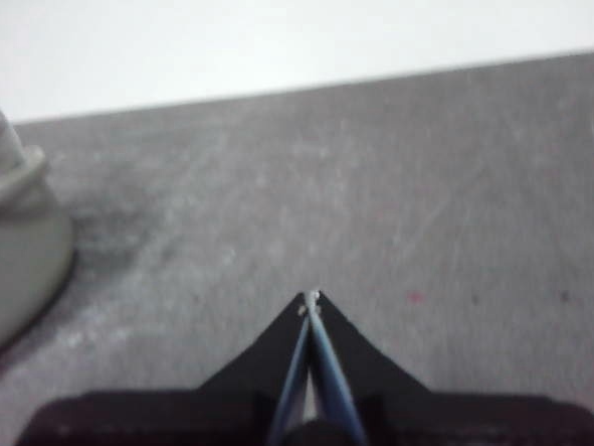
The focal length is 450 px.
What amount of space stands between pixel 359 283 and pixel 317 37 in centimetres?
53.0

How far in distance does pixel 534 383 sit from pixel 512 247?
116 millimetres

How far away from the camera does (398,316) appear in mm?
292

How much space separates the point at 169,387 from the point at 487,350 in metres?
0.19

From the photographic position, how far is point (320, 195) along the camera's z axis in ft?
1.45

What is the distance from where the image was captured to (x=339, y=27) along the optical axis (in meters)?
0.72

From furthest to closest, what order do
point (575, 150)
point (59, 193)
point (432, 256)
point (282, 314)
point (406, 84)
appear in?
1. point (406, 84)
2. point (59, 193)
3. point (575, 150)
4. point (432, 256)
5. point (282, 314)

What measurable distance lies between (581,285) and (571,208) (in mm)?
91

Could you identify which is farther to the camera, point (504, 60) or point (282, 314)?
point (504, 60)

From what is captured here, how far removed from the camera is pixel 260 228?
1.353 ft

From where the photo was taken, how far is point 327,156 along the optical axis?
1.687 feet

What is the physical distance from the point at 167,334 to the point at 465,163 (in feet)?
1.03

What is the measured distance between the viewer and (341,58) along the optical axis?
74.1 centimetres

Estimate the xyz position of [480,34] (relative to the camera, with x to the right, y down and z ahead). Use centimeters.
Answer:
(28.1, -28.8, 68.4)

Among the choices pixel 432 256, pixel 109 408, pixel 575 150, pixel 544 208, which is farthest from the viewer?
pixel 575 150

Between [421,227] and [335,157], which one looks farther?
[335,157]

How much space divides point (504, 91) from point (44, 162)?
53.6 cm

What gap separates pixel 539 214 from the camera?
35.1 cm

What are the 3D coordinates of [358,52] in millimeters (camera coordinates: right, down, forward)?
(100, -276, 731)

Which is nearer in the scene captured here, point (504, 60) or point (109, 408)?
point (109, 408)

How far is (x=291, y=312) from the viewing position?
11.3 cm

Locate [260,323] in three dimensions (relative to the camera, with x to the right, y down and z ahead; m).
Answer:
(-0.025, 0.069, 0.311)

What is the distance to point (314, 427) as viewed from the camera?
74 millimetres
